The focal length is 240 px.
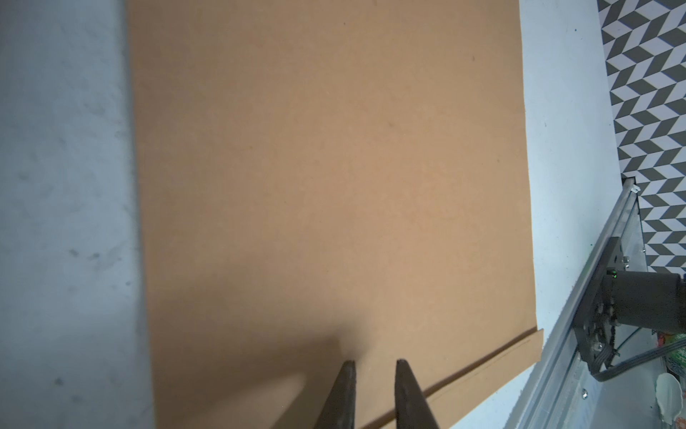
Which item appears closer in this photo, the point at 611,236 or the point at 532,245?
the point at 532,245

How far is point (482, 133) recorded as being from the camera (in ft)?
0.558

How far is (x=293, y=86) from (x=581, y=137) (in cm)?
37.8

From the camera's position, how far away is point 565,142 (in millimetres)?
272

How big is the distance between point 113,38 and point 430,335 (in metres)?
0.165

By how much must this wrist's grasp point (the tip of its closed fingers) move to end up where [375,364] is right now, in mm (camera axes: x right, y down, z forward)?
(8, 10, 17)

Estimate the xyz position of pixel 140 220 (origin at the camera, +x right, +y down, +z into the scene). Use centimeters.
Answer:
(-6.3, -0.2, 6.9)

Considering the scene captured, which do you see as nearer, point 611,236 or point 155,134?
point 155,134

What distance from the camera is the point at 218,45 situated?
0.080 metres

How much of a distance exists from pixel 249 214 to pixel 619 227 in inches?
21.75

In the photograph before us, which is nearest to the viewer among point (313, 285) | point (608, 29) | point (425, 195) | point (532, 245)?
point (313, 285)

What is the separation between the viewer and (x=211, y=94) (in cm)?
7.8

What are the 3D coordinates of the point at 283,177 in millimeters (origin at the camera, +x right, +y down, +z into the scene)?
(-28, -17, 90)

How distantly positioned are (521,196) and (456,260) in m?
0.106

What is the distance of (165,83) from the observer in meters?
0.072

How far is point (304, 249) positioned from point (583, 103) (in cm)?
41.5

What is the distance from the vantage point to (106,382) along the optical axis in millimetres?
66

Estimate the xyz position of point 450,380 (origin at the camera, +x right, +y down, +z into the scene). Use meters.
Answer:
(0.054, 0.086, 0.143)

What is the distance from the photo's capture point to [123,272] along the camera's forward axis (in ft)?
0.221

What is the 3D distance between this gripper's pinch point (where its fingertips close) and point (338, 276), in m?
0.032

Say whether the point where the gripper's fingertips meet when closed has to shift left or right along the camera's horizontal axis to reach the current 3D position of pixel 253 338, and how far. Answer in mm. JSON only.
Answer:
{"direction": "left", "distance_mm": 37}

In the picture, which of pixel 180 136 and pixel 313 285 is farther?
pixel 313 285

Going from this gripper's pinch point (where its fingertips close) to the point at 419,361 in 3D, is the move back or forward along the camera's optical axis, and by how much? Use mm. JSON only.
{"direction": "forward", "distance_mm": 33}

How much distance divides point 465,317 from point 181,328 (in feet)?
0.481

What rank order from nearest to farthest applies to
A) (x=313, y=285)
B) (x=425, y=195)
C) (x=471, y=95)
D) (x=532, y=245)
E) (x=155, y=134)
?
(x=155, y=134), (x=313, y=285), (x=425, y=195), (x=471, y=95), (x=532, y=245)

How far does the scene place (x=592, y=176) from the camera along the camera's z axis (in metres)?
0.326

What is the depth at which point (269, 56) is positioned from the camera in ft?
0.289
